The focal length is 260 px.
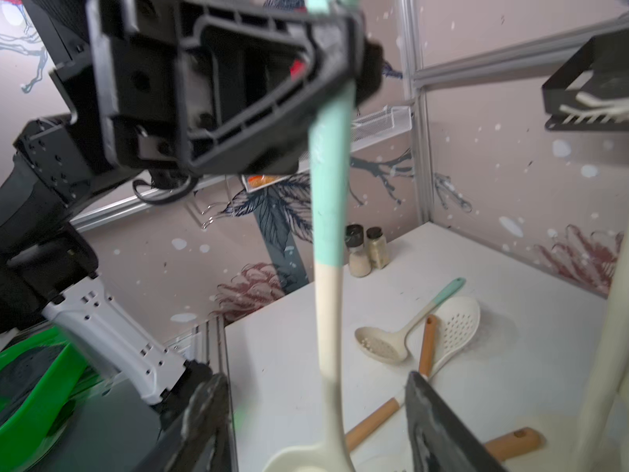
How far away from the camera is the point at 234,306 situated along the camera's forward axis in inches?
31.10

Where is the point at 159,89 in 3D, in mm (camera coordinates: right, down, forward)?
(-66, -58, 111)

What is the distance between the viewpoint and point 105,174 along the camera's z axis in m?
0.196

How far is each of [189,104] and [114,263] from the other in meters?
0.689

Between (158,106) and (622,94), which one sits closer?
(158,106)

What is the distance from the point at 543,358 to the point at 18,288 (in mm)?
755

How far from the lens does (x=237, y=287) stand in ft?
2.536

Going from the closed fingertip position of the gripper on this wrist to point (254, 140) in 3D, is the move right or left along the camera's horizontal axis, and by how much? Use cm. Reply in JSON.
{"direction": "left", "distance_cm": 2.4}

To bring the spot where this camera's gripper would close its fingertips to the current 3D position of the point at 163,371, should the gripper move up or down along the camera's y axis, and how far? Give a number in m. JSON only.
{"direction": "down", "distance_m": 0.146}

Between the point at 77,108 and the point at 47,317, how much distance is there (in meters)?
0.297

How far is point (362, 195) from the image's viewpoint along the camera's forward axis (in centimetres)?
82.8

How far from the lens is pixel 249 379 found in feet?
1.860

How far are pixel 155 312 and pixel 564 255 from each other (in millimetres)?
997

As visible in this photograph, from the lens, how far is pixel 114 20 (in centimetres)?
10.2

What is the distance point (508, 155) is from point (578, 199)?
160 mm

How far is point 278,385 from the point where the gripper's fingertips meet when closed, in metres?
0.503

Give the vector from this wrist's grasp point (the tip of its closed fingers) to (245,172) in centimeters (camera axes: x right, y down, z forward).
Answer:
(-3.2, -7.7, 2.8)

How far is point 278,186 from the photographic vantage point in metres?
0.724

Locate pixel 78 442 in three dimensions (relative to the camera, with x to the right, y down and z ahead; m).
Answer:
(-0.491, 0.399, 0.551)

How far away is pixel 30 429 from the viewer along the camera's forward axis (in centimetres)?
52.4

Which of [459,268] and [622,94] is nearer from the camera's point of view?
[622,94]

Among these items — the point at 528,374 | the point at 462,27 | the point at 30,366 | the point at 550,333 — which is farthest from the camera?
the point at 30,366

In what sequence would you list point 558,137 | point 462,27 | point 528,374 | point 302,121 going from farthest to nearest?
1. point 462,27
2. point 558,137
3. point 528,374
4. point 302,121

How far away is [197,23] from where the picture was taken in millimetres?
104

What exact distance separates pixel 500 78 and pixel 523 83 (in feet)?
0.163

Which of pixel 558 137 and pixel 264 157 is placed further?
pixel 558 137

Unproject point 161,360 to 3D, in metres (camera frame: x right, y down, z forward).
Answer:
(-0.240, 0.183, 0.417)
